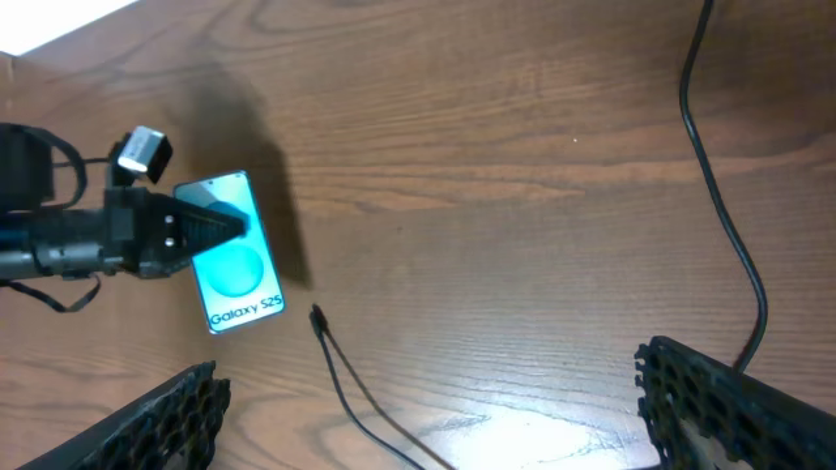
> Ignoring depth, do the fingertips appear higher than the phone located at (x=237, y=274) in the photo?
No.
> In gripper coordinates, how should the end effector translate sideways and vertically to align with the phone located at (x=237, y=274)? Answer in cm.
17 centimetres to the left and 13 centimetres down.
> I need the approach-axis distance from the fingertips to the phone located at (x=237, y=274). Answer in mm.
~267 millimetres.
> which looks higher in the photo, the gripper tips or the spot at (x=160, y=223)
The spot at (x=160, y=223).
